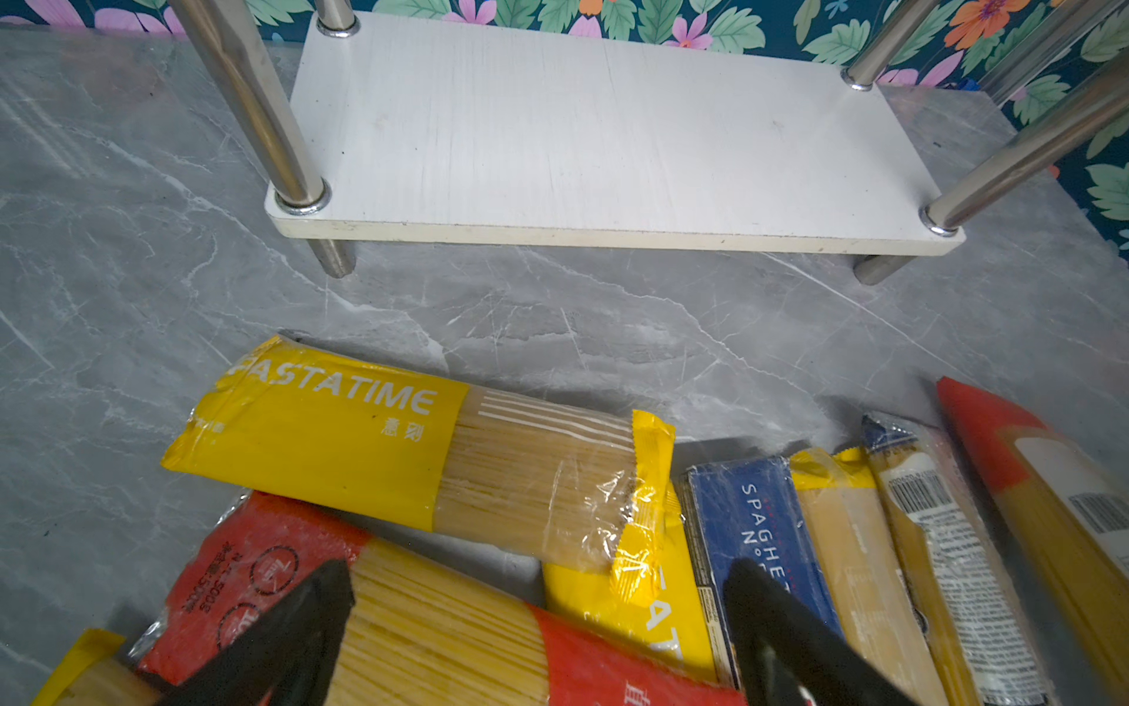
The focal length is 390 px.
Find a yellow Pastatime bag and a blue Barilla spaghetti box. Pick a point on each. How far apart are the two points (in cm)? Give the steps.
Yellow Pastatime bag: at (319, 428), depth ≈ 21.3 cm
Blue Barilla spaghetti box: at (738, 496), depth ≈ 23.3 cm
Difference in the image plane ≈ 24.0 cm
Depth difference = 23.3 - 21.3 = 2.0 cm
Distance = √(difference in the image plane² + depth difference²) = √(24.0² + 2.0²) = 24.1 cm
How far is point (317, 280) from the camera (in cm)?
28.9
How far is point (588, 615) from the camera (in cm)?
20.9
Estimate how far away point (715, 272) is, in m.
0.343
